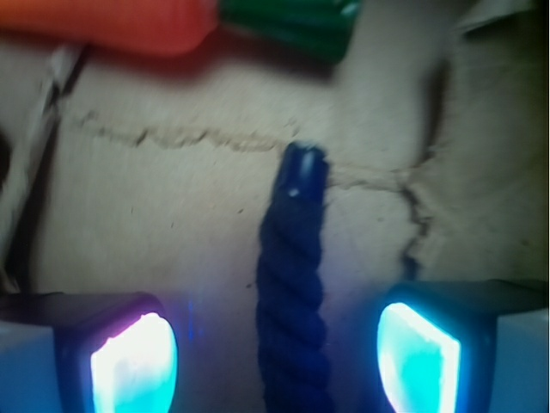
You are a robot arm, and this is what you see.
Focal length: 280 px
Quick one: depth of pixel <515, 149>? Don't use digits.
seven centimetres
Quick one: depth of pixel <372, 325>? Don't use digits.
seven centimetres
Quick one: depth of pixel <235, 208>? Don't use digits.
eight centimetres
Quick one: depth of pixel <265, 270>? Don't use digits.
seven centimetres
